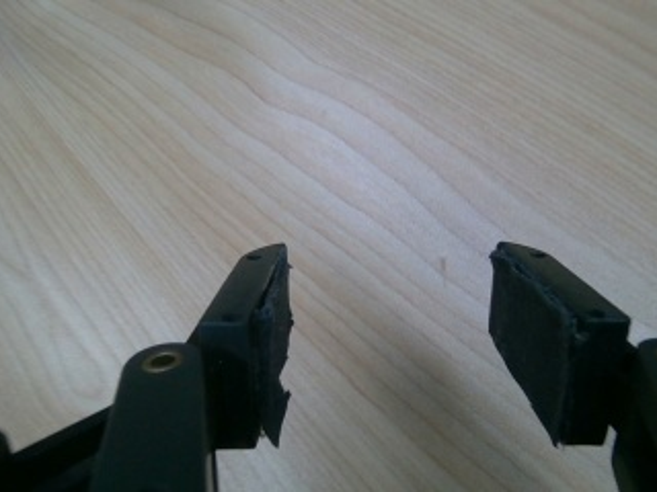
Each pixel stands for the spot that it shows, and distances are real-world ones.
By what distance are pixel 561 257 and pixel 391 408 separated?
7.2cm

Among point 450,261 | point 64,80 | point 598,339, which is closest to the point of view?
point 598,339

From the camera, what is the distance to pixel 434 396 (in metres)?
0.128

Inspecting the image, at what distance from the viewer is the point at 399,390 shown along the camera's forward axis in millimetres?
130

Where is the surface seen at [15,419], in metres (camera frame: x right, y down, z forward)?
(-0.097, 0.054, 0.143)

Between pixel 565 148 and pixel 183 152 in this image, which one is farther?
pixel 183 152

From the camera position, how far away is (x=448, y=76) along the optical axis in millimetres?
174

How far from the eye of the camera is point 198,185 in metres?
0.168

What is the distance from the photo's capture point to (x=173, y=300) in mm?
151

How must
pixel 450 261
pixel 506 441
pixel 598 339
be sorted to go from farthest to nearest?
pixel 450 261, pixel 506 441, pixel 598 339

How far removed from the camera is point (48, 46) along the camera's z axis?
8.26 inches

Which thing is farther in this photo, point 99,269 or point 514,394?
point 99,269

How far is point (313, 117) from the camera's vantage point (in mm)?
174

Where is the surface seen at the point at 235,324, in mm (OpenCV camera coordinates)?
(-14, 12, 68)

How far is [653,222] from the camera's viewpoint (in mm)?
140

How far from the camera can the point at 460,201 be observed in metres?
0.152

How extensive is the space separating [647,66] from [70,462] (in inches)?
8.36

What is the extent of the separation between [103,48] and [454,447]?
0.215 metres

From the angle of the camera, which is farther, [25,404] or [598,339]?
[25,404]

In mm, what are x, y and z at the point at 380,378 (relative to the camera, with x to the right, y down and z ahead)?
(16, 40, 132)

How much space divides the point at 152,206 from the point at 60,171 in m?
0.045

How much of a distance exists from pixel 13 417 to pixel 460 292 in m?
0.145

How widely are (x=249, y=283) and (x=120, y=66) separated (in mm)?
163
